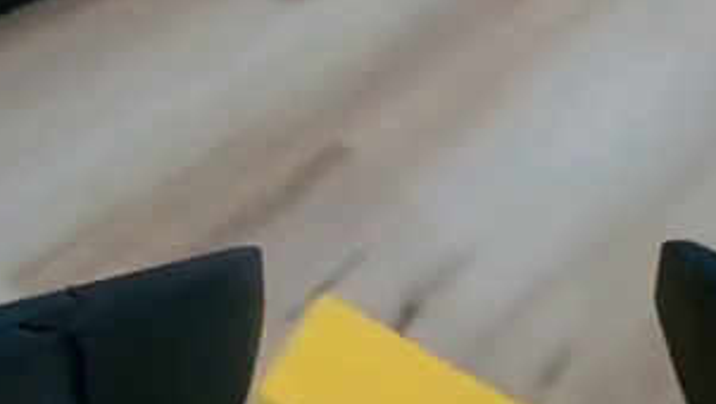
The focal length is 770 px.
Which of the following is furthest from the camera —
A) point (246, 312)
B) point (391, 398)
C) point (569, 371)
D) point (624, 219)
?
point (624, 219)

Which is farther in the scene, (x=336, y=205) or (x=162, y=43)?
(x=162, y=43)

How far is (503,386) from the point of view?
7.46 inches

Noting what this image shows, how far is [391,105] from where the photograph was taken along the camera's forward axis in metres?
0.230

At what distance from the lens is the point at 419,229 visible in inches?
8.24

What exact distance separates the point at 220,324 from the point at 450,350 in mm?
111

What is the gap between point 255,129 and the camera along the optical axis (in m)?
0.219

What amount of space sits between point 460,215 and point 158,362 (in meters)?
0.146

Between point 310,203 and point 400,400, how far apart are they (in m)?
0.062

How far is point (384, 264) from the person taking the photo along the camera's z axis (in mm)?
202

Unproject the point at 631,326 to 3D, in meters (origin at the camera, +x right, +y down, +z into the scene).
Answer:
(0.072, 0.033, 0.202)

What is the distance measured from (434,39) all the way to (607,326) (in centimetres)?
10.5

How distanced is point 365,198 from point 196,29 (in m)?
0.077

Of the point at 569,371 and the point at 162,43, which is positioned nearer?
the point at 569,371

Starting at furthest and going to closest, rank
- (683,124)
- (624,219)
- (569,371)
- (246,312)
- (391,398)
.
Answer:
(683,124) > (624,219) > (569,371) > (391,398) > (246,312)

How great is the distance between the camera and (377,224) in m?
0.208

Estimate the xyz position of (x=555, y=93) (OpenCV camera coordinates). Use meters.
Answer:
(0.063, -0.035, 0.241)

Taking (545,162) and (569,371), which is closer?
(569,371)

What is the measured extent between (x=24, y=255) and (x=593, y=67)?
17.9 centimetres

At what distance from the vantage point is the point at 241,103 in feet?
0.733

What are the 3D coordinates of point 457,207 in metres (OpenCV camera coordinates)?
(0.028, 0.001, 0.215)

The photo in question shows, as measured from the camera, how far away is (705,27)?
0.876 ft

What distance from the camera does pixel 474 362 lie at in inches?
7.55
